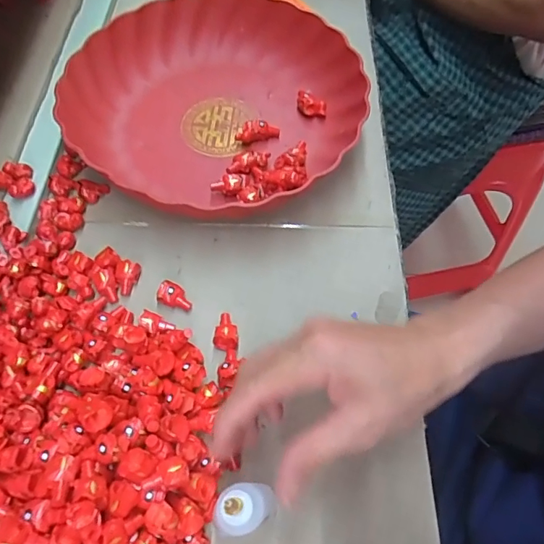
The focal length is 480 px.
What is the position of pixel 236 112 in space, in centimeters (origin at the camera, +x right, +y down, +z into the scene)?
(-3.3, -14.5, 44.1)

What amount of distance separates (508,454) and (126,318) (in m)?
0.303

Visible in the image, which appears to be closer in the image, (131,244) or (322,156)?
(131,244)

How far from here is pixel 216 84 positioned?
463 millimetres

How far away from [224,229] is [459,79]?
0.392 meters

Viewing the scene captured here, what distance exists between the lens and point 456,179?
2.462ft

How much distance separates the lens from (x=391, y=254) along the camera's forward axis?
371 mm

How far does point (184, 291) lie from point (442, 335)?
18.0 centimetres

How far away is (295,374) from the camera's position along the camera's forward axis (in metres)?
0.235

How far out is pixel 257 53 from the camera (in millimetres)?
462

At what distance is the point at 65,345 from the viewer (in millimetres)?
324

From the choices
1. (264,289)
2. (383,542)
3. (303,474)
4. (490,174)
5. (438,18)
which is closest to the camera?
(303,474)

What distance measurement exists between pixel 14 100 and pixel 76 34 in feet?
0.356

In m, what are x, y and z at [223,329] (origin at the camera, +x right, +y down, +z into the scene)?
(-0.033, 0.040, 0.330)

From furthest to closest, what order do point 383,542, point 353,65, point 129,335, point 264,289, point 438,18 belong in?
point 438,18, point 353,65, point 264,289, point 129,335, point 383,542

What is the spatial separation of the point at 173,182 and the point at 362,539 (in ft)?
0.960

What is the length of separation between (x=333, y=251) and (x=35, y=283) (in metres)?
0.218

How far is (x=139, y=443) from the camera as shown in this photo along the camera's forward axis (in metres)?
0.274

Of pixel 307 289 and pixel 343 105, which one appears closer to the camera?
pixel 307 289

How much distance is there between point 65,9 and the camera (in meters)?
0.494

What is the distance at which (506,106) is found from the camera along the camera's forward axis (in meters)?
0.603

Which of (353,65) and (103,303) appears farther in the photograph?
(353,65)

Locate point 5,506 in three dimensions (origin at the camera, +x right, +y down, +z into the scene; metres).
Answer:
(-0.140, 0.123, 0.253)
